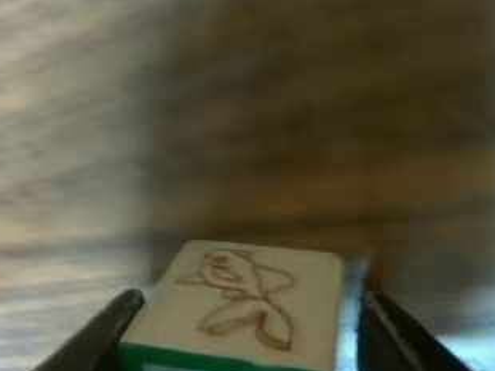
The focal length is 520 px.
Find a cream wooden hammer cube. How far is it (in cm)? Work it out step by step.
Pixel: (229, 341)
Edges: (128, 330), (337, 330)
Apparent span = 337 - 128 = 209 px
Physical span ≈ 3.1 cm
Distance = focal length * physical span / apparent span = 520 * 3.1 / 209 = 7.7 cm
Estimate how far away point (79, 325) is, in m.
0.113
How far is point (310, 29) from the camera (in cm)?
8.5
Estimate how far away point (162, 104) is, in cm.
9.4
